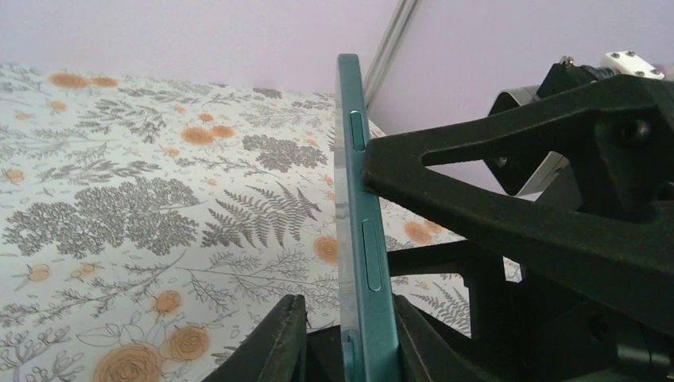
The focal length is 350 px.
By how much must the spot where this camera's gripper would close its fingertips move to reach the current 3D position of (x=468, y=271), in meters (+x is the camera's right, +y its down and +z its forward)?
(0.058, 0.003, 0.063)

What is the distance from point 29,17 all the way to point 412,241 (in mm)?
549

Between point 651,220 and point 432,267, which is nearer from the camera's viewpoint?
point 651,220

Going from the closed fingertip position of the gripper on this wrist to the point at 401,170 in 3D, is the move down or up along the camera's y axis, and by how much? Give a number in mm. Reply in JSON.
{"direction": "up", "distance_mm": 39}

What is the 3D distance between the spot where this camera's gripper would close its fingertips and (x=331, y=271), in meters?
0.273

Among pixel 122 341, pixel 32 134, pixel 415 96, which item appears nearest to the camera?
pixel 122 341

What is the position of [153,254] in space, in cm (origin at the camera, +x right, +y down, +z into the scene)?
(-16.3, 5.7, 30.2)

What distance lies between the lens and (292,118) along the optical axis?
0.602 metres

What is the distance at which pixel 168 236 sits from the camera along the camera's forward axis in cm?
32.1

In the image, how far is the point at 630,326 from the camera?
94 millimetres

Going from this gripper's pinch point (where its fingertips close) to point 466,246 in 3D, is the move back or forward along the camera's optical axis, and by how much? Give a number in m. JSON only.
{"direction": "forward", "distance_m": 0.066}

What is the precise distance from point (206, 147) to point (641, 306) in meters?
0.451

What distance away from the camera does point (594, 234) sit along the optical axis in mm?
69

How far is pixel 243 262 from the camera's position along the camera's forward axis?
331 millimetres

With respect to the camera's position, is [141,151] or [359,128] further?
[141,151]

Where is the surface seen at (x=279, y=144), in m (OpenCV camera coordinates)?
(-0.089, -0.069, 0.520)

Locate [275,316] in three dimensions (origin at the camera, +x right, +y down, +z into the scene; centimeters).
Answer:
(-1.4, 2.9, 7.9)

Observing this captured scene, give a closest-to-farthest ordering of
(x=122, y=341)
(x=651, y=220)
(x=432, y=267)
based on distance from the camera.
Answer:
(x=651, y=220) → (x=432, y=267) → (x=122, y=341)

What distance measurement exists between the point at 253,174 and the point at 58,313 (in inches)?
9.62

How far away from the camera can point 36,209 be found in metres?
0.293

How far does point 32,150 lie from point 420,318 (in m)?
0.424

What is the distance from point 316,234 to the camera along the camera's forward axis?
0.399 metres

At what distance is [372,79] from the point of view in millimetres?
767

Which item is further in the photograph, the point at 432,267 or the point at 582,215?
the point at 432,267

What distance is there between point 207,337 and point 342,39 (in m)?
0.590

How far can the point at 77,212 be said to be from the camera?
0.305 metres
